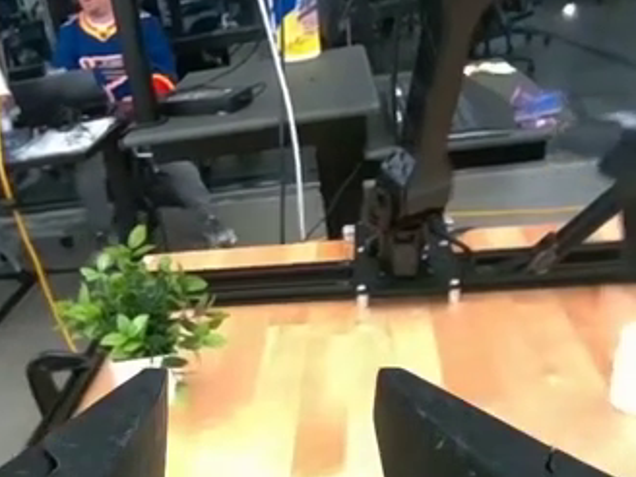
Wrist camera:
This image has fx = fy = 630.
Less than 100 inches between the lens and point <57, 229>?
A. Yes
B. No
B
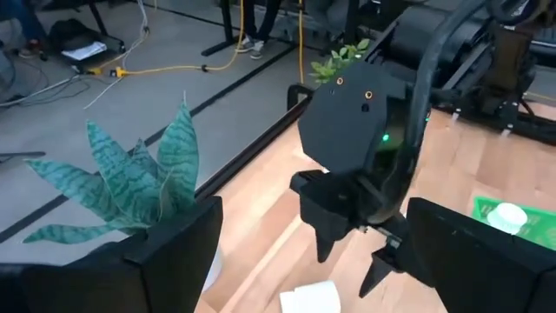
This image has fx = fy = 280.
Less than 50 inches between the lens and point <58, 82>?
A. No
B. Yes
A
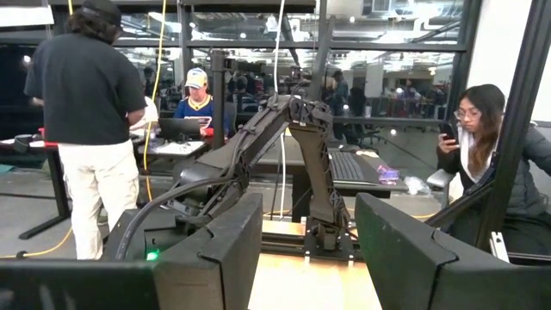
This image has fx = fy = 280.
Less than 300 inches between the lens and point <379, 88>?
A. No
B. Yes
B
